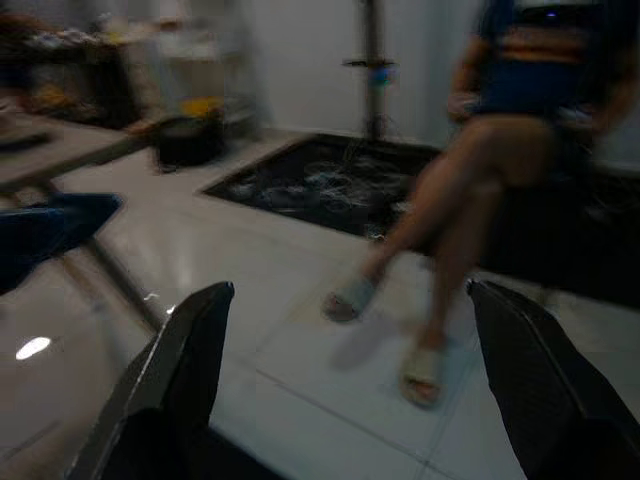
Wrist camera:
Operator: Report the depth value at the table at pixel 60,150. Use m.
Robot: ~0.796m
Operator: Along the viewing direction, how far away is the point at 415,447? Use m.
Robot: ~0.890m
Operator: Farther one, the point at 481,35 or the point at 566,391?
Robot: the point at 481,35
Operator: How far do you reckon the point at 415,447 is from the table at pixel 60,150? Use m.
Robot: ~0.966m
Operator: camera to the point at 220,289 distance pls
Use m.
Robot: ~0.103m
Operator: How far is the point at 272,391 from where the picture was taken? Use m.
Robot: ~1.064m
